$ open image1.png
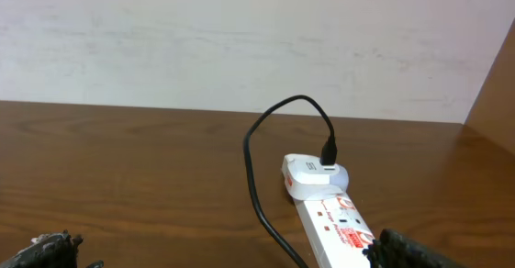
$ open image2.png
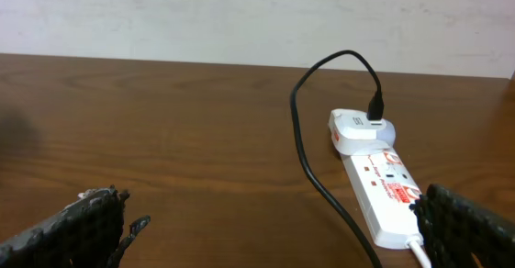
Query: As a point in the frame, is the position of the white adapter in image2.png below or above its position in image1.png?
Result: above
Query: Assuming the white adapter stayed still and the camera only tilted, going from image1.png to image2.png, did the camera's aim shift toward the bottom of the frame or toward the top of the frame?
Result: toward the bottom of the frame
